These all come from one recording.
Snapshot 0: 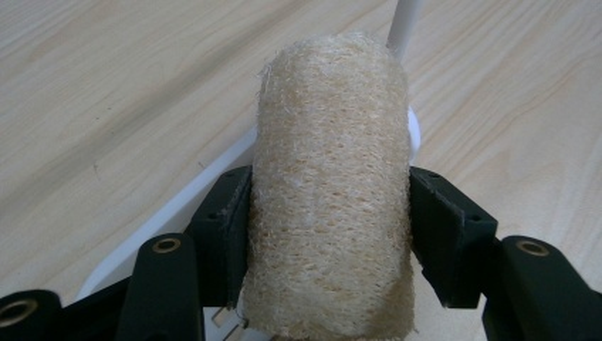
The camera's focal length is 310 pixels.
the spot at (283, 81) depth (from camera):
9 centimeters.
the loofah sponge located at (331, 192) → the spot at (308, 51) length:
4 centimeters.
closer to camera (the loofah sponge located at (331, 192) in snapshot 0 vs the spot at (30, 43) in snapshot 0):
The loofah sponge located at (331, 192) in snapshot 0.
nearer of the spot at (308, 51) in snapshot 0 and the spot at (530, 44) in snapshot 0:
The spot at (308, 51) in snapshot 0.
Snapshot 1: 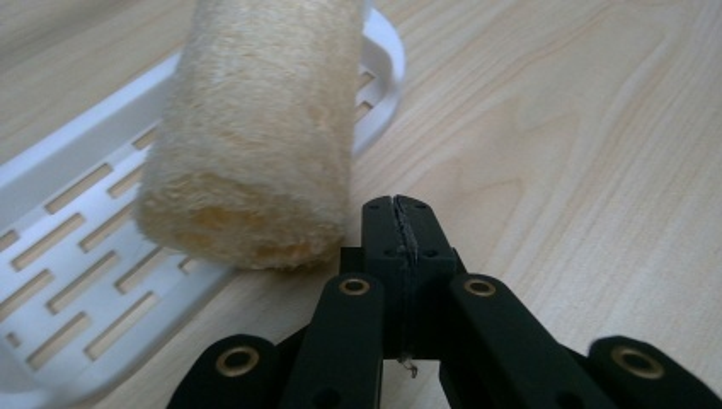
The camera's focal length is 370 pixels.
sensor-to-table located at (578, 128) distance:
14 centimeters.
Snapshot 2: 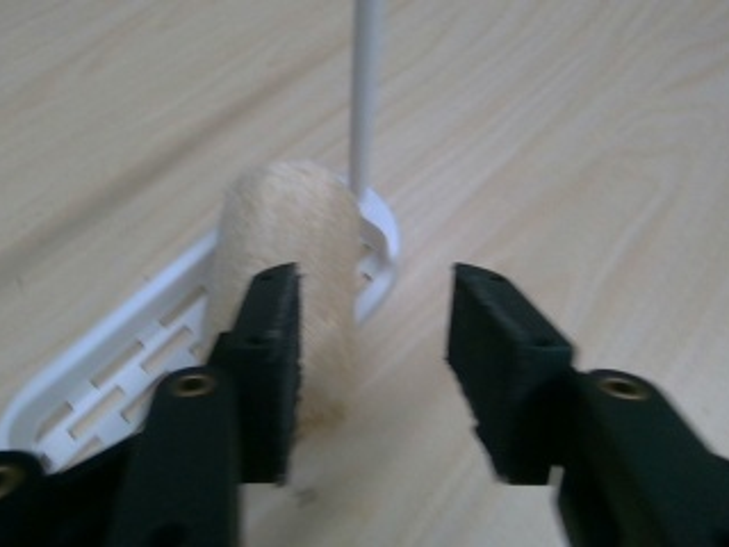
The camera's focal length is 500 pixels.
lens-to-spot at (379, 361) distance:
19 centimeters.
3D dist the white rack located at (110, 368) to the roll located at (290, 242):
9 centimeters.
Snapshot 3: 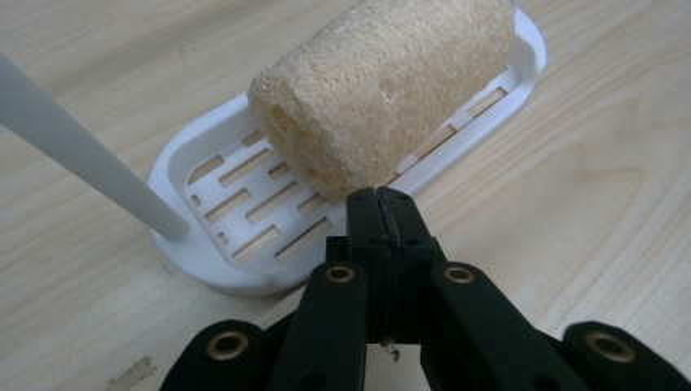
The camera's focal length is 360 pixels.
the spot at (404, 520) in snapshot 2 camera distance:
16 centimeters.
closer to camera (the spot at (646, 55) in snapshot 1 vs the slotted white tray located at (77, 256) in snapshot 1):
The slotted white tray located at (77, 256) in snapshot 1.
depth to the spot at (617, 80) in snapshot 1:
16 centimeters.
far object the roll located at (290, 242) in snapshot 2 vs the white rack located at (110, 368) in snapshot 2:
The white rack.
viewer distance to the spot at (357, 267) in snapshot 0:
7 centimeters.
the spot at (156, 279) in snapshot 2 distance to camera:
18 centimeters.
